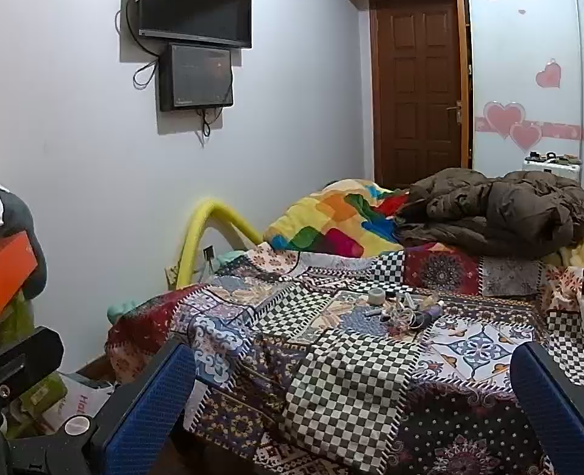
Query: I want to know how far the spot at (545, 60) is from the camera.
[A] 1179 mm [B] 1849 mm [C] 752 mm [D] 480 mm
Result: [B]
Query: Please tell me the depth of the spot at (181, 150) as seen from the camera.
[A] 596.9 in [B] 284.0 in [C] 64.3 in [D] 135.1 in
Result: [C]
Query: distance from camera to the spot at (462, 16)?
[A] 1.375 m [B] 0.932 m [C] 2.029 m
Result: [C]
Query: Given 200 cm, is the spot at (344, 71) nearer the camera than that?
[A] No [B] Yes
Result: [A]
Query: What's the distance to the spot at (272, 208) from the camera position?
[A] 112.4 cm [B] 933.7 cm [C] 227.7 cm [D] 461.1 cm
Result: [C]
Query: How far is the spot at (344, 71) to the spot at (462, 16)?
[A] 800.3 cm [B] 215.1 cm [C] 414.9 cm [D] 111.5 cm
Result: [D]
